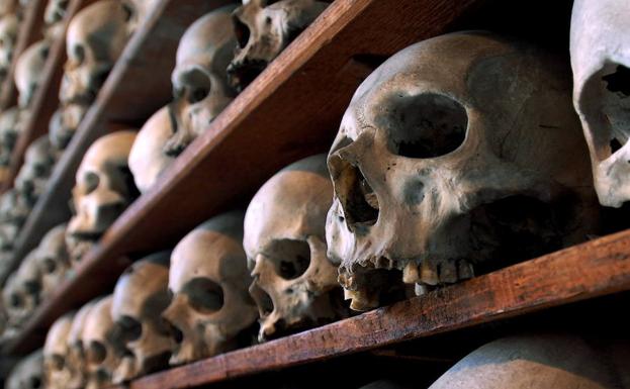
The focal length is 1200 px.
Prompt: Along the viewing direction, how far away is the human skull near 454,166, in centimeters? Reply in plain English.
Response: Looking through the camera, the human skull near 454,166 is about 60.3 cm away.

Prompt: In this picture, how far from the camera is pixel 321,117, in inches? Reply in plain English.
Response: The z-distance from the camera to pixel 321,117 is 33.5 in.

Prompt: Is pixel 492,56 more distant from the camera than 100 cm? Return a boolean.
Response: false

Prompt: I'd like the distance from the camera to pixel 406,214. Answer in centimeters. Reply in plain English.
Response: Pixel 406,214 sits 61.3 cm from the camera.

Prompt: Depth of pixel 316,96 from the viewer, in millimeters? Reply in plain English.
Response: In this image, the depth of pixel 316,96 is roughly 811 mm.

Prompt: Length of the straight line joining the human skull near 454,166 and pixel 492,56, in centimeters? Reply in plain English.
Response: Measured in 3D, the distance from the human skull near 454,166 to pixel 492,56 is 7.3 cm.

